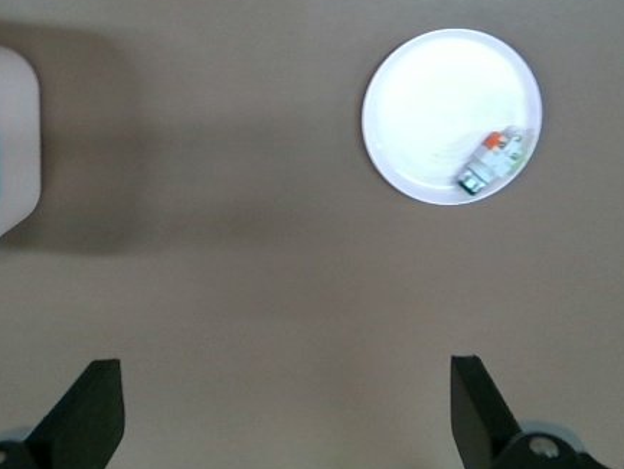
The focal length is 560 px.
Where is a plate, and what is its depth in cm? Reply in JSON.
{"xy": [453, 87], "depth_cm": 58.9}
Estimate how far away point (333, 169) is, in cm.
61.5
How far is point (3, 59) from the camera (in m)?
0.535
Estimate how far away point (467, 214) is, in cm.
61.9
